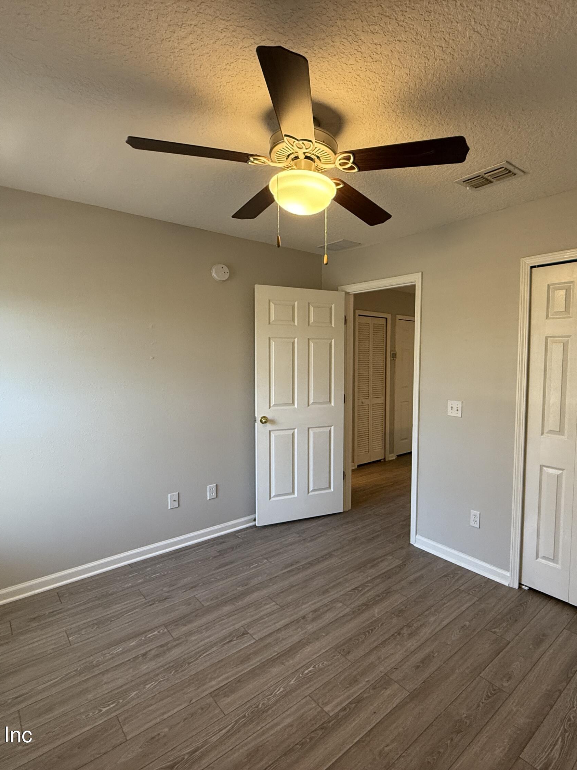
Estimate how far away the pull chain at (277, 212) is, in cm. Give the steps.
Edges: (275, 178), (279, 248)
True size ~ 26.7 cm
Size in the image = sqrt((279 - 275)**2 + (248 - 178)**2) = 70 px
Focal length ~ 410 px
Distance = focal length * true size / size in the image = 410 * 26.7 / 70 = 156.4 cm
